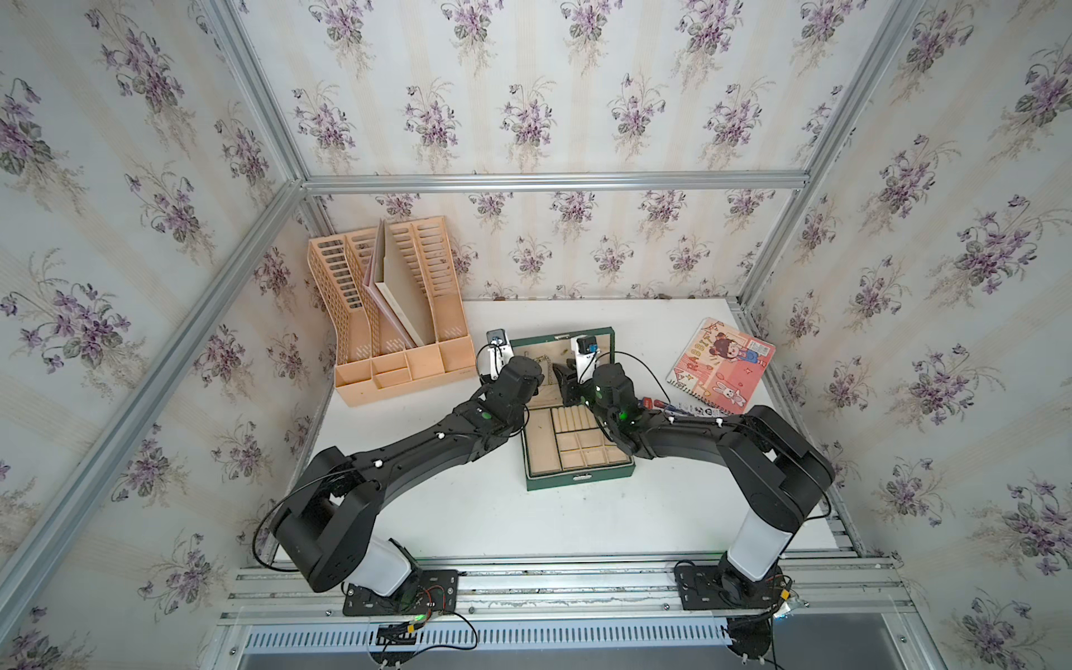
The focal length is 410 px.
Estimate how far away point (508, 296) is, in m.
1.26
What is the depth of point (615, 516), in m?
0.84
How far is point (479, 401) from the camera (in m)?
0.67
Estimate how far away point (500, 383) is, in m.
0.64
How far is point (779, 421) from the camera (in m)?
0.52
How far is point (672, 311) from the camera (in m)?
1.24
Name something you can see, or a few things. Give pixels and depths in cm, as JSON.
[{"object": "peach plastic file organizer", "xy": [387, 299], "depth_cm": 87.7}, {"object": "aluminium front rail", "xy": [601, 592], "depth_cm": 76.0}, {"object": "beige folder in organizer", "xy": [395, 277], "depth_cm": 101.4}]
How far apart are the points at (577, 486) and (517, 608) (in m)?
0.25
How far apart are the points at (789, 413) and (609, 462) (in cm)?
52.1
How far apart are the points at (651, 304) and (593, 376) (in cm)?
62.0
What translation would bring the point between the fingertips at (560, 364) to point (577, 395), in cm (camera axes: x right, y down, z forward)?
2.9, 5.6, -8.8
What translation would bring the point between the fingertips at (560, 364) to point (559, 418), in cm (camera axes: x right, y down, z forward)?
0.0, 12.3, 1.7
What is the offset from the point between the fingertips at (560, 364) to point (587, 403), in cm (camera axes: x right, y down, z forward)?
4.7, 6.8, -11.6
